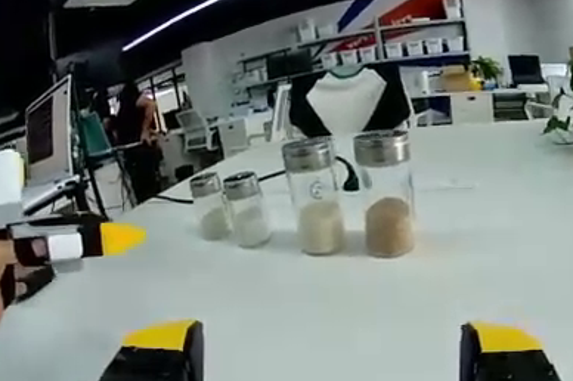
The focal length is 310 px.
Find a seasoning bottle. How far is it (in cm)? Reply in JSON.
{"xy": [307, 158], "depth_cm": 31.3}
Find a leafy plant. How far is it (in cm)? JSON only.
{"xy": [485, 68], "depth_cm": 269.9}
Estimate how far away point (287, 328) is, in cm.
23.7
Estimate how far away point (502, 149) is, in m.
0.631
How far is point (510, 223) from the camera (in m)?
0.327
